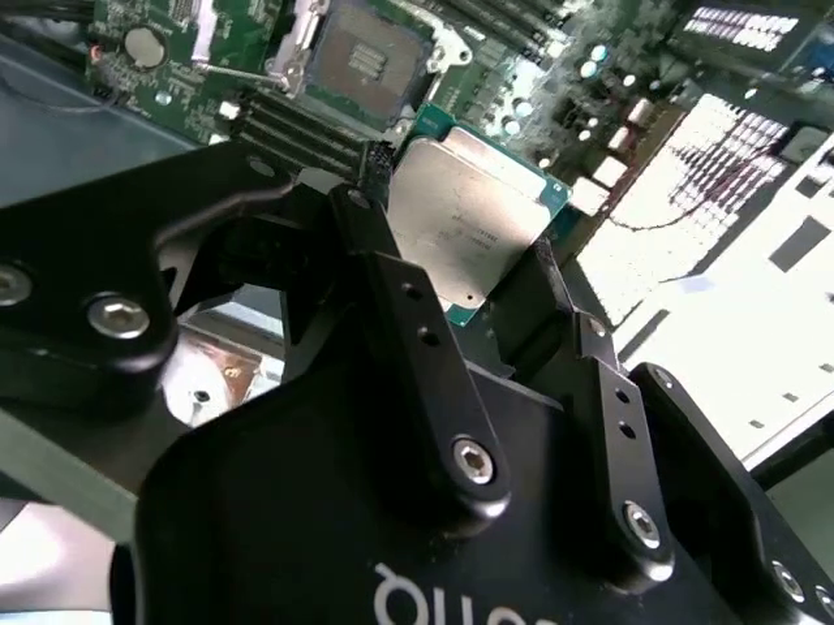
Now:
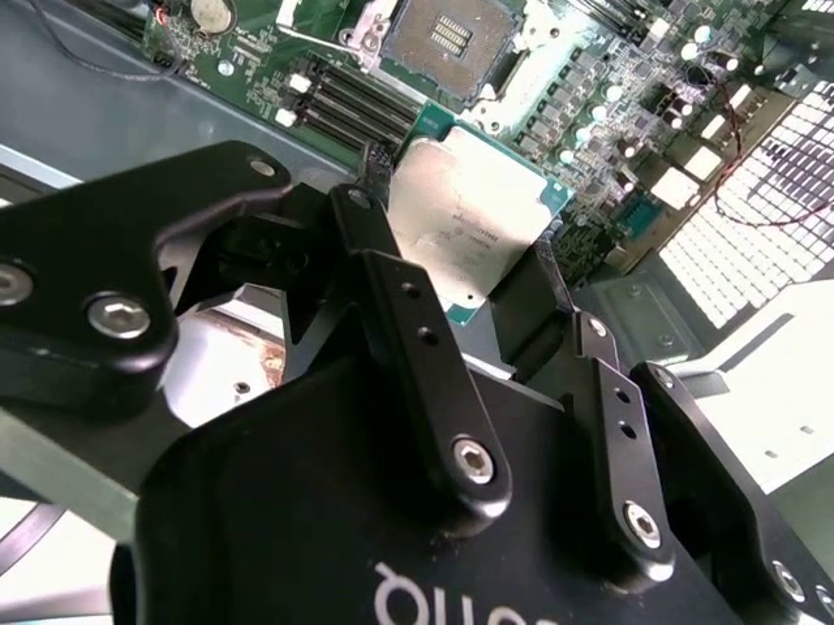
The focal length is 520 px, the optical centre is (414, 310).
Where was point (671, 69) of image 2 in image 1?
[577, 85]
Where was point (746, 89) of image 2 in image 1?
[644, 102]
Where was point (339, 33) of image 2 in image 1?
[264, 62]
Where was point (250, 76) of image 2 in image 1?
[187, 104]
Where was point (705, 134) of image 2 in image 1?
[612, 144]
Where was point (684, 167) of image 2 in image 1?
[593, 176]
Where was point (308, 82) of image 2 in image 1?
[237, 109]
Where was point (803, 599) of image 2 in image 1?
on the gripper
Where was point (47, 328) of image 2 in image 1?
on the gripper
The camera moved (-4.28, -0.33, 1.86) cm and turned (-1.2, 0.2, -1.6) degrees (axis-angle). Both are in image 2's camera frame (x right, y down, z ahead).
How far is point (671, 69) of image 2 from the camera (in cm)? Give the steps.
Same point in image 1: (577, 85)
Lens distortion: small
With the camera's turn undone = (577, 85) rotated by (1.2, -0.2, 1.6) degrees = (583, 77)
Parallax in x = 583 − 671 = -88 px
Pixels from centre = 583 − 414 = 169 px
Depth = (focal length × move right − pixels from centre × move ahead) ÷ parallax = (520 × (-4.28) − 169 × 1.86) ÷ (-88) = (-2225.6 − 314.34) ÷ (-88) = -2539.94 ÷ (-88) = 28.9 cm
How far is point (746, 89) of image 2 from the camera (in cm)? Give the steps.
Same point in image 1: (644, 102)
Lens distortion: small
With the camera's turn undone = (644, 102) rotated by (1.2, -0.2, 1.6) degrees = (650, 96)
Parallax in x = 650 − 746 = -96 px
Pixels from centre = 650 − 414 = 236 px
Depth = (focal length × move right − pixels from centre × move ahead) ÷ parallax = (520 × (-4.28) − 236 × 1.86) ÷ (-96) = (-2225.6 − 438.96) ÷ (-96) = -2664.56 ÷ (-96) = 27.8 cm
